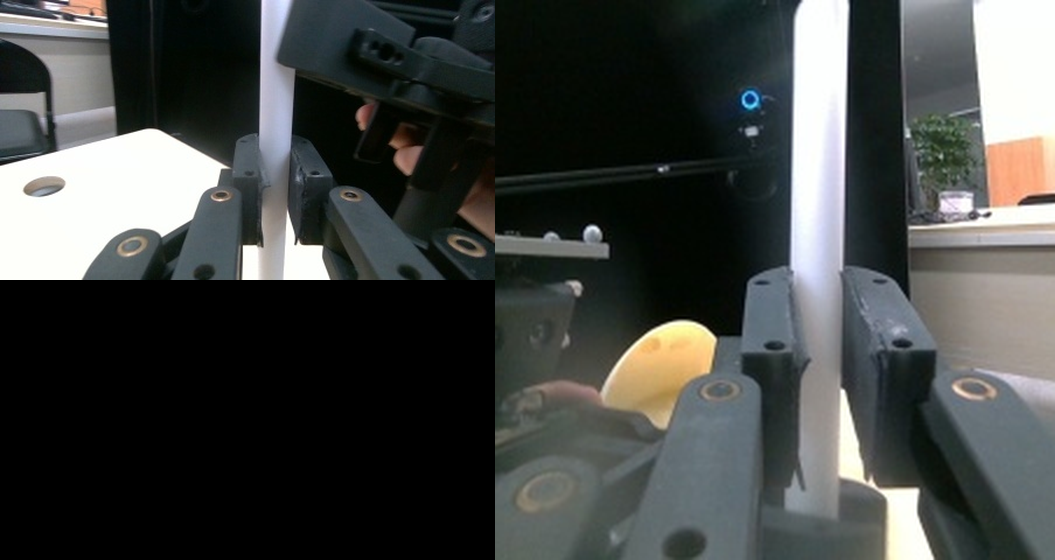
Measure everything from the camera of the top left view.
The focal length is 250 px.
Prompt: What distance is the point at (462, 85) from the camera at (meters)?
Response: ~0.066 m.

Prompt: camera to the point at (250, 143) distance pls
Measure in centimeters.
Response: ~10.6 cm.

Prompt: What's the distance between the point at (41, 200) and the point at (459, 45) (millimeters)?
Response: ~456 mm.

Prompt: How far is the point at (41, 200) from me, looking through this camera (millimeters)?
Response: ~335 mm.

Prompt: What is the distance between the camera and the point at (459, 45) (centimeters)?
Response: ~13.2 cm.

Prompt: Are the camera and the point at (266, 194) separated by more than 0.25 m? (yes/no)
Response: No.

